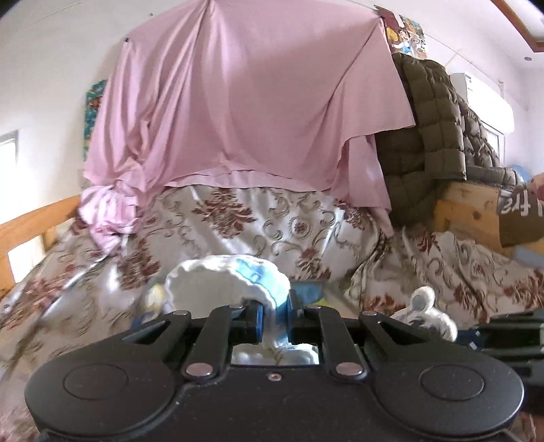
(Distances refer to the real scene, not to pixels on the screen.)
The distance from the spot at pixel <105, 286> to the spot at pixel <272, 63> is 102.7 cm.
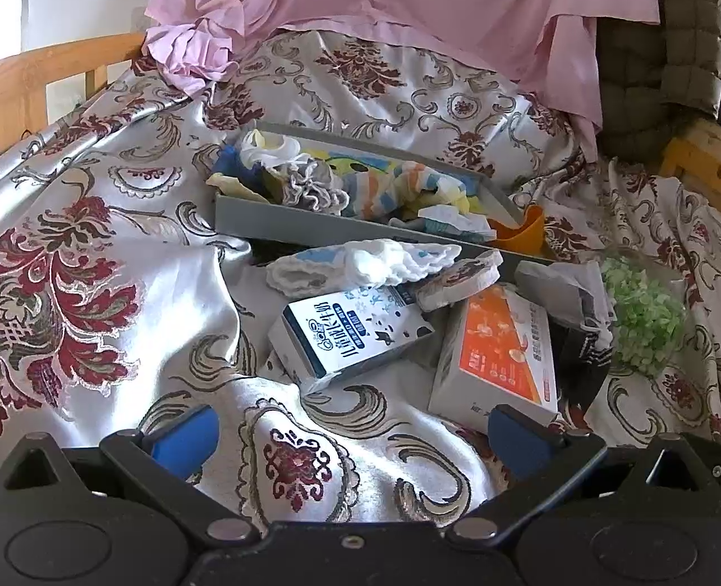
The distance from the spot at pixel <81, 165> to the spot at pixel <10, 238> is 11.8 cm.
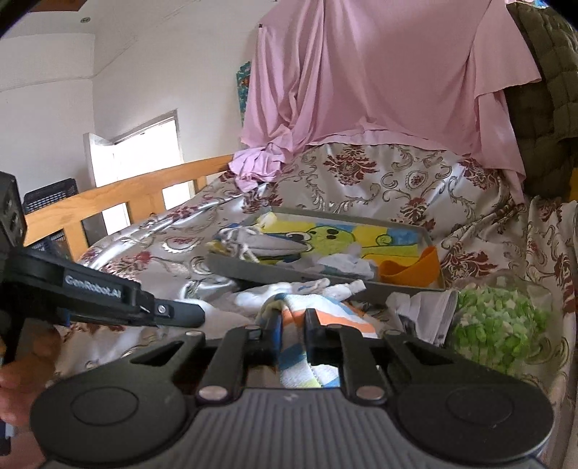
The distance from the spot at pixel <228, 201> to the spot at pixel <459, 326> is 53.6 cm.
